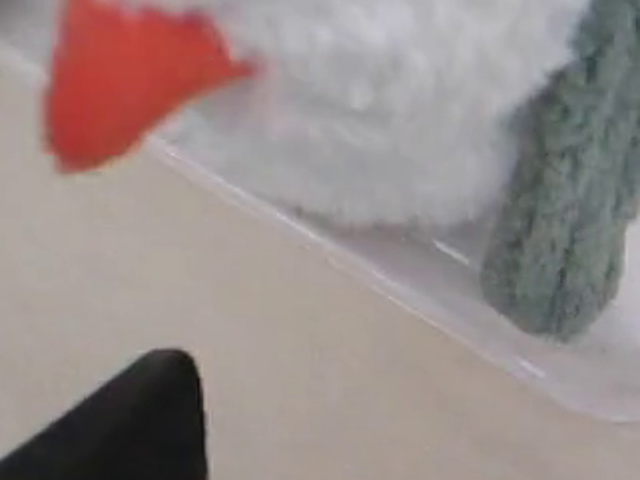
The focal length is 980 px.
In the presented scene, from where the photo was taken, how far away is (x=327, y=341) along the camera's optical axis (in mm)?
290

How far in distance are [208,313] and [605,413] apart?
0.388 ft

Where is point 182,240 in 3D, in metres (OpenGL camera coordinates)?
(-0.040, 0.000, -0.296)

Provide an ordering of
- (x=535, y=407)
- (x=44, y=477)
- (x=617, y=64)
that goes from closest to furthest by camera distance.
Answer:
(x=44, y=477) → (x=617, y=64) → (x=535, y=407)

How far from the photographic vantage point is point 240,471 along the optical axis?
29.7 centimetres

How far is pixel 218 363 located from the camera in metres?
0.30

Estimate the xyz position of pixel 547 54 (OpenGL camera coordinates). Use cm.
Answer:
(3.5, 2.8, -14.7)

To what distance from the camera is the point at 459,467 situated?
285 mm

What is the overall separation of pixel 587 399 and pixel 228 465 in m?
0.11

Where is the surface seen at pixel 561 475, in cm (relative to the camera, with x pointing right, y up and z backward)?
(6.9, -6.7, -27.9)

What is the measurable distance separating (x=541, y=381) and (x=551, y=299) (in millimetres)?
100

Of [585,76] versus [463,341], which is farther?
[463,341]

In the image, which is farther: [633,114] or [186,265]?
[186,265]

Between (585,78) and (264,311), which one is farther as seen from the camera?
(264,311)

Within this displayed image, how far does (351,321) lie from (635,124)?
0.14 metres

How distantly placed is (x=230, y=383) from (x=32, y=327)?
6.1 centimetres

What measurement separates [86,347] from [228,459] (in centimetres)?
5.3

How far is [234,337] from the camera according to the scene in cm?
29.5

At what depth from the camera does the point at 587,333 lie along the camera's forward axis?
27.5 cm

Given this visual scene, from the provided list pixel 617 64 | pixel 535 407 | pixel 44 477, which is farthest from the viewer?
pixel 535 407

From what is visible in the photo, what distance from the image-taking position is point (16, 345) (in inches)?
12.11

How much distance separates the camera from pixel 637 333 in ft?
0.89

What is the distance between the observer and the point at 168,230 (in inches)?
11.68
